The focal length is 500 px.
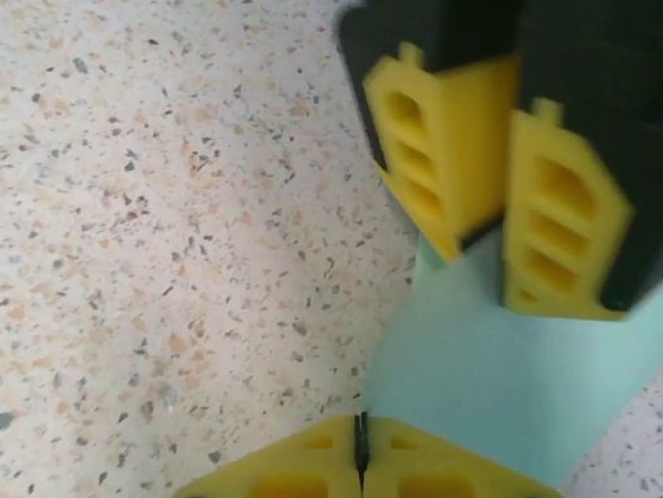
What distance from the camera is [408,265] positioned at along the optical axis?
0.157 m

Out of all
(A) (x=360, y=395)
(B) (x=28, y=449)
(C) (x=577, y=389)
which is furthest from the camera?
(C) (x=577, y=389)

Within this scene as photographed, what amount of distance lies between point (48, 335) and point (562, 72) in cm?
12.2

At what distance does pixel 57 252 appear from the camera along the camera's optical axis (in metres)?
0.126

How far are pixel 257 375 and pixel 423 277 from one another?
5.9cm

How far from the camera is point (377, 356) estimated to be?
5.81 inches

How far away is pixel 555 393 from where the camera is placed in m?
0.161

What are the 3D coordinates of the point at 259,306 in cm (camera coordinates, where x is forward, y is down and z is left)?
(14.0, 1.6, 2.0)

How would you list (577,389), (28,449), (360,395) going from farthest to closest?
(577,389) > (360,395) > (28,449)

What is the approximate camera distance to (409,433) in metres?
0.081

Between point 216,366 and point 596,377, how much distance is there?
12.8 centimetres

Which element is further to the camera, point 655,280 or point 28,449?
point 28,449

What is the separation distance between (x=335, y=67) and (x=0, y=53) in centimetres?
9.0

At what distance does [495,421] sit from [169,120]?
131mm

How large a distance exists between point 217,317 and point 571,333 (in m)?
0.116

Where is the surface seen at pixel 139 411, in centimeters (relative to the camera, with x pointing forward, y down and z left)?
(12.5, 4.0, 4.8)

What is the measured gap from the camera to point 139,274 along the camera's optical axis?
0.131 metres

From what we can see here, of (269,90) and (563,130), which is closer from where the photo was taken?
(563,130)

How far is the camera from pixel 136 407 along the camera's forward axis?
0.125 meters

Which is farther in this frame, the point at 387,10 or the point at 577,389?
the point at 577,389

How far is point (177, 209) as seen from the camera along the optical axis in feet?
0.449

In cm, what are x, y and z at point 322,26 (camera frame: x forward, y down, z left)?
(16.1, -7.1, 0.3)

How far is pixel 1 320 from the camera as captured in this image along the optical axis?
0.119 m
